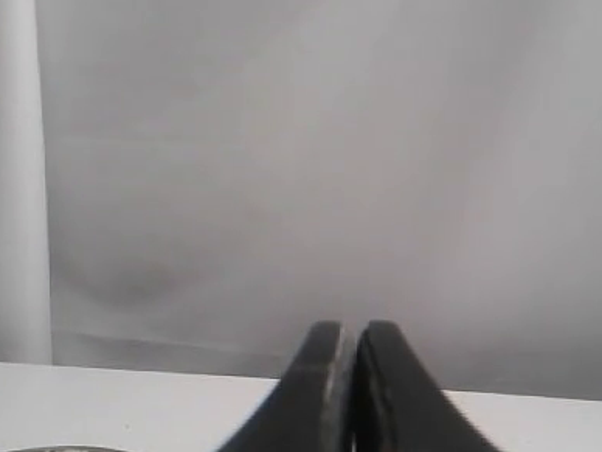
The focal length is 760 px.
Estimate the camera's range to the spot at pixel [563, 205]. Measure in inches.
Around 29.7in.

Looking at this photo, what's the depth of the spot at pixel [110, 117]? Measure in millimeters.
Close to 877mm.

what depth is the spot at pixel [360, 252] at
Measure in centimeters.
Estimated at 83.4cm.

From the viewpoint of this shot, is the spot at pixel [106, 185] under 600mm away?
no

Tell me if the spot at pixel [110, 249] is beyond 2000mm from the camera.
no

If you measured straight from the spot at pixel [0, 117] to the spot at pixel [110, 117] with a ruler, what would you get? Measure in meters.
Close to 0.112m.

